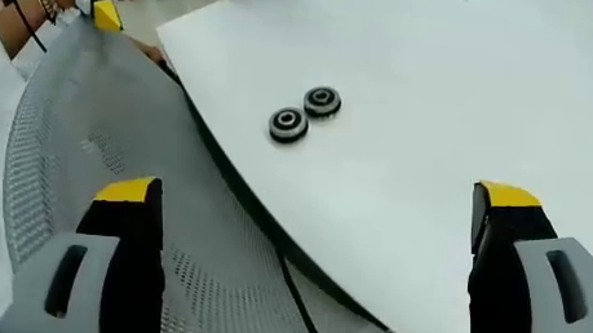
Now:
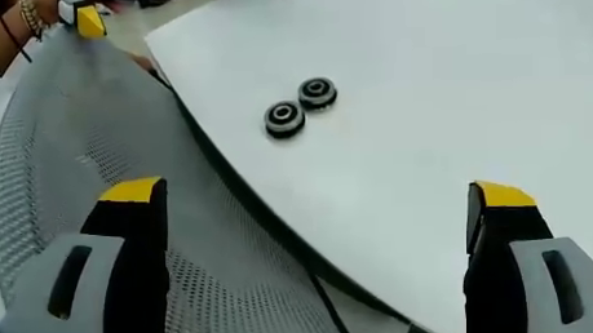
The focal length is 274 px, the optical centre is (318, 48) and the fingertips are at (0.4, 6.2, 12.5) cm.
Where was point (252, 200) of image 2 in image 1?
[251, 201]
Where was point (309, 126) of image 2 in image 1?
[312, 134]
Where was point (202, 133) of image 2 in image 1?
[207, 130]
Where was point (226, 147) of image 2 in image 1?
[229, 147]
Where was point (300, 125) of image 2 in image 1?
[303, 132]
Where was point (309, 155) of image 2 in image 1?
[311, 162]
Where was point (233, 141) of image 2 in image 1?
[236, 142]
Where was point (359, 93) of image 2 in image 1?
[365, 103]
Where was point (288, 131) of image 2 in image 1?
[291, 136]
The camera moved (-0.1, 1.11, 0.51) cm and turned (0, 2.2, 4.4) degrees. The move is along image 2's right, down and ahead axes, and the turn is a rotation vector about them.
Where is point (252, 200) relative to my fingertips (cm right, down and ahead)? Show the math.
In image 1: (251, 201)
Lens distortion: too large to triangulate
Estimated depth ~ 23.6 cm
Right of the camera ~ -6.5 cm
Down from the camera ~ 15.0 cm
Offset = (right, down, depth) - fingertips = (-6.5, 15.0, 23.6) - (0.4, 6.2, 12.5) = (-6.9, 8.8, 11.1) cm
Would the fingertips close on that exact spot? no
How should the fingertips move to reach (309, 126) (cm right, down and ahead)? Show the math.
In image 1: (312, 134)
Lens distortion: small
Without the rotation = (312, 134) rotated by (0, -2.2, -4.4) degrees = (308, 135)
Shift in y = 135 - 126 = 9 px, too small to triangulate
Estimated depth ~ 28.5 cm
Right of the camera ~ -1.0 cm
Down from the camera ~ 8.3 cm
Offset = (right, down, depth) - fingertips = (-1.0, 8.3, 28.5) - (0.4, 6.2, 12.5) = (-1.4, 2.1, 16.0) cm
Would the fingertips close on that exact spot? no
